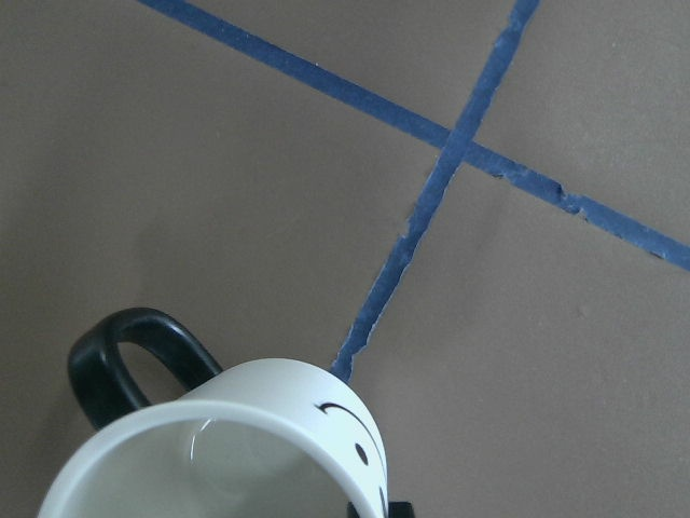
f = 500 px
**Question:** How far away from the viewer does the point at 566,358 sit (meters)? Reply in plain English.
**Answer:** The point at 566,358 appears at a camera distance of 0.214 meters.

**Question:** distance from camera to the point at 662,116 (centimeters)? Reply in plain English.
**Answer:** The point at 662,116 is at a depth of 21.9 centimeters.

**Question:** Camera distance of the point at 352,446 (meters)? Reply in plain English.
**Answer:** Along the camera's viewing axis, the point at 352,446 is 0.158 meters out.

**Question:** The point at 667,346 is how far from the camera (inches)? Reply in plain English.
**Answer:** The z-distance from the camera to the point at 667,346 is 8.4 inches.

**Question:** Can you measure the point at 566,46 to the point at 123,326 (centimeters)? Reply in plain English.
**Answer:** The estimated distance from the point at 123,326 to the point at 566,46 is 22.1 centimeters.

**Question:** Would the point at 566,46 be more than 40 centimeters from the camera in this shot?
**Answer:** no

